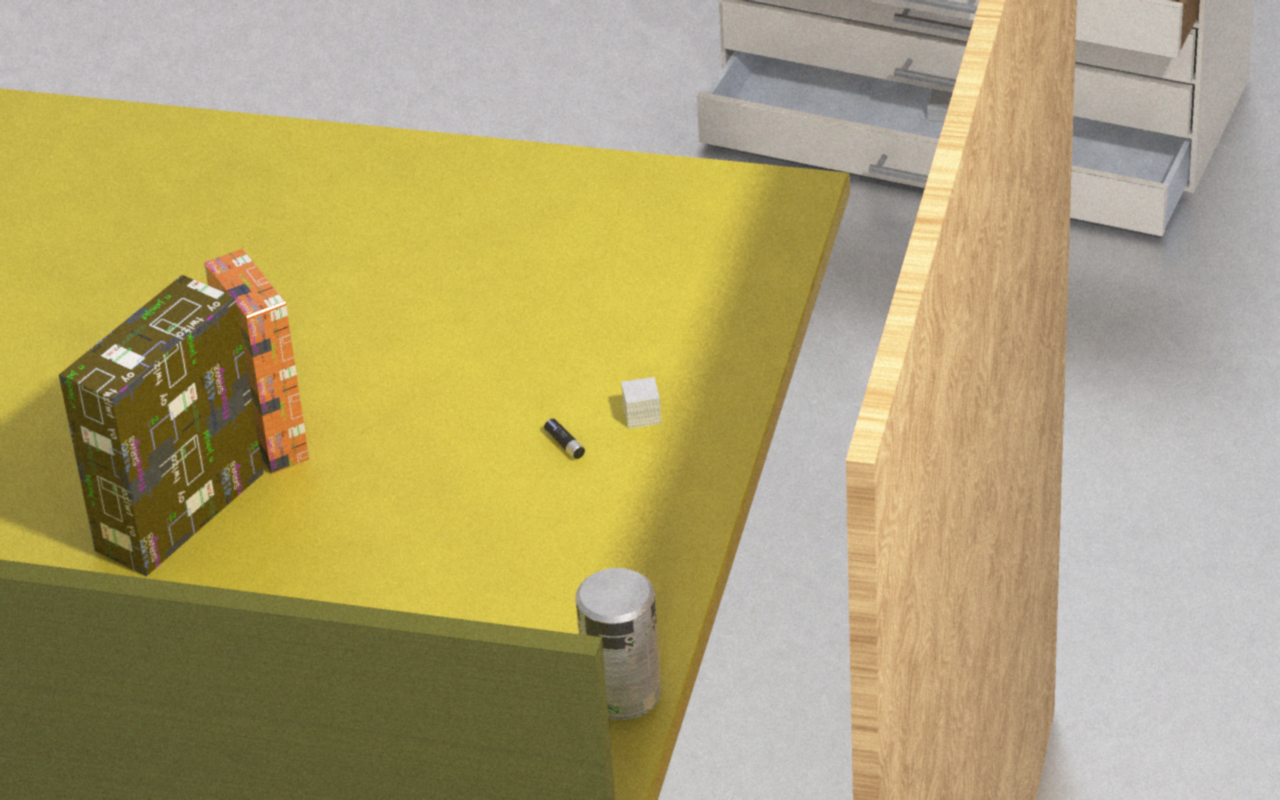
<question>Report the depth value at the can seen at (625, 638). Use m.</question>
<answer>2.96</answer>
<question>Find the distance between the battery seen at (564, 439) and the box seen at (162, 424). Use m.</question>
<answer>0.38</answer>
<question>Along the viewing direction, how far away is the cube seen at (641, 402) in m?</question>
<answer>3.30</answer>
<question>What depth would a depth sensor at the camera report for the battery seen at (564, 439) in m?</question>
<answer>3.29</answer>
